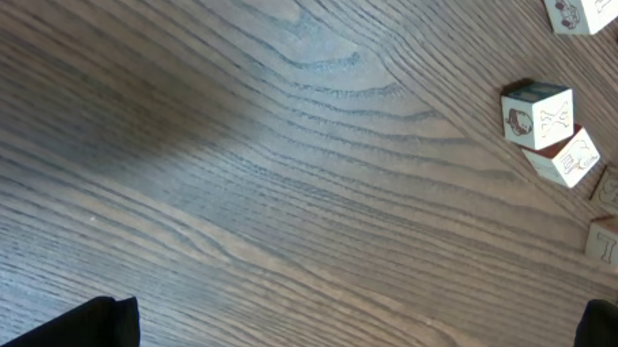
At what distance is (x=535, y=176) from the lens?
30.5 centimetres

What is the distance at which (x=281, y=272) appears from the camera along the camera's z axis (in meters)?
0.271

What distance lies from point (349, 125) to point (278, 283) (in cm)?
10.5

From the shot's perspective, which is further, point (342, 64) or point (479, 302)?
point (479, 302)

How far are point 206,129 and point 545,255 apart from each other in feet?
0.894

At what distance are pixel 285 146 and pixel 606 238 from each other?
0.866ft

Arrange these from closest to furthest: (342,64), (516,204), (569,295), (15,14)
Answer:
1. (15,14)
2. (342,64)
3. (516,204)
4. (569,295)

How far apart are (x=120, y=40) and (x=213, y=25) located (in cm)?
4.2

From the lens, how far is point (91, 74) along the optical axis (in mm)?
208

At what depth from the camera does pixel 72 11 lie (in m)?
0.198

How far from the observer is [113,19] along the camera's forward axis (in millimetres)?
203

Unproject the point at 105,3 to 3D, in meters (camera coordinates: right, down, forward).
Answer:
(-0.090, -0.075, 0.200)

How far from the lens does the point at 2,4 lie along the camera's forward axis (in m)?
0.190

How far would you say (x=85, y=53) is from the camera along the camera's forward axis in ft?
0.670

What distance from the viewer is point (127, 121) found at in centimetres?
21.9

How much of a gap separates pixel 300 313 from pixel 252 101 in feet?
0.457

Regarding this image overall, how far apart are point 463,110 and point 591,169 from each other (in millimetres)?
132

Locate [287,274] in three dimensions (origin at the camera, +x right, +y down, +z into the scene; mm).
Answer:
(-12, 61, 272)

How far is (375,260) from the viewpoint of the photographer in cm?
28.7

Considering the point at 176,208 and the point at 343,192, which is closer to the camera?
the point at 176,208

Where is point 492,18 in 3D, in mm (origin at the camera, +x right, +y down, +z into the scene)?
(110, -93, 255)

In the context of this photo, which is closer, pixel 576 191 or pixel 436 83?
pixel 436 83

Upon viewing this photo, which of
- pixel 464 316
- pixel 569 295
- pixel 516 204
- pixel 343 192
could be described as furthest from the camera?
pixel 569 295
